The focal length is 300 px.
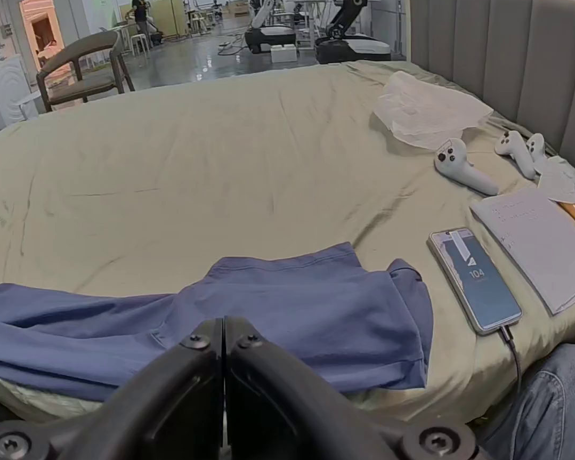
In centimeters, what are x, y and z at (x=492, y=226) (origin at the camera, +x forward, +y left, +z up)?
(39.1, -30.4, -0.5)

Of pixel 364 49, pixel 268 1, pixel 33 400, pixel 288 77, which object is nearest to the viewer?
pixel 33 400

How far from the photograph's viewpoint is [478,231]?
393mm

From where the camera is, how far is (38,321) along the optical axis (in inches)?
10.43

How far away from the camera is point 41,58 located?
511.6cm

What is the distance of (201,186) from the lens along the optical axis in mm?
495

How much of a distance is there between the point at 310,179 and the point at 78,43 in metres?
2.257

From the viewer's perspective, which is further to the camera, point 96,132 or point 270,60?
point 270,60

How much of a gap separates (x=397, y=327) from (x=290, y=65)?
135.64 inches

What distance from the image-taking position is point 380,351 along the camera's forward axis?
229 millimetres

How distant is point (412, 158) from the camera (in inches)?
21.29

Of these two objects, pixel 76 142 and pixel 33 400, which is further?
pixel 76 142

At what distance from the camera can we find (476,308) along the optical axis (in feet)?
0.986

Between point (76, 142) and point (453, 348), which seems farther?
point (76, 142)

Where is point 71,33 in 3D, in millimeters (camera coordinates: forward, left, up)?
(4908, 5063, 4690)

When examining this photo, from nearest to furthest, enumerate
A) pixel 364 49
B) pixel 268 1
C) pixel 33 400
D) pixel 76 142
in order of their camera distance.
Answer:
pixel 33 400 < pixel 76 142 < pixel 364 49 < pixel 268 1

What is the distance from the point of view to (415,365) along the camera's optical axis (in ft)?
0.733

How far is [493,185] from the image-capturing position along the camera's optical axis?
1.456 feet

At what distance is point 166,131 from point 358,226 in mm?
533

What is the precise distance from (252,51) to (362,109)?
3790 millimetres

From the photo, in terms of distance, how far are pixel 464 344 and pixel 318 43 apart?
9.477 feet

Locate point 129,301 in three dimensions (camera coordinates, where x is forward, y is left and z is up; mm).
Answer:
(293, 166, -82)

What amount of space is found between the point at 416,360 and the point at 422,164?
39.6 centimetres
